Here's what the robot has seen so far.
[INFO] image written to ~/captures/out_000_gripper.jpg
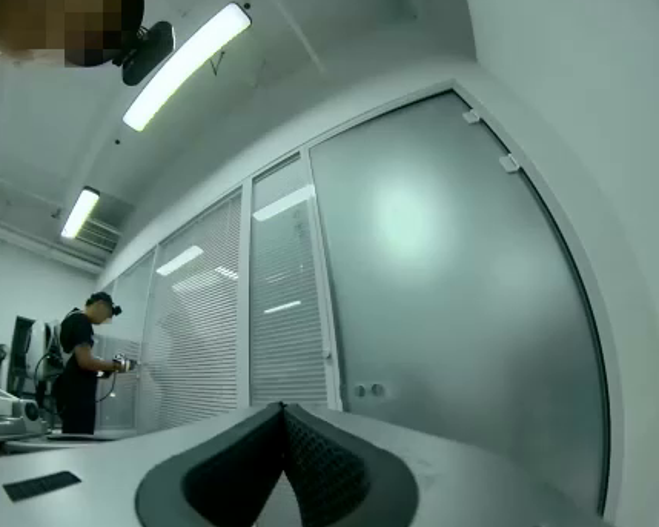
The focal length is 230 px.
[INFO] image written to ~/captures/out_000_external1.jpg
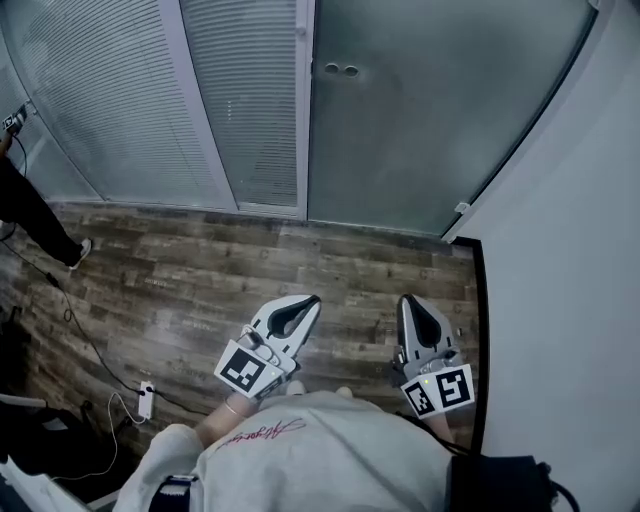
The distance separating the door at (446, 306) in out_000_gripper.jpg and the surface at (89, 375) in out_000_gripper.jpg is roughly 85.5 inches.
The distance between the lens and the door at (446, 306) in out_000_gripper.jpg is 28.9 inches.
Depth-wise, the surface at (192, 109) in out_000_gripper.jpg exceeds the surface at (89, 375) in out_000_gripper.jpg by 41.9 inches.
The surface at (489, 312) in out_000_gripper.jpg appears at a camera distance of 26.4 inches.
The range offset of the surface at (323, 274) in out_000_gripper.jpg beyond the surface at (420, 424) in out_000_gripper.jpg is 13.2 inches.
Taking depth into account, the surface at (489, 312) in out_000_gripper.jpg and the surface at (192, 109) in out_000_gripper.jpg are 119.1 inches apart.
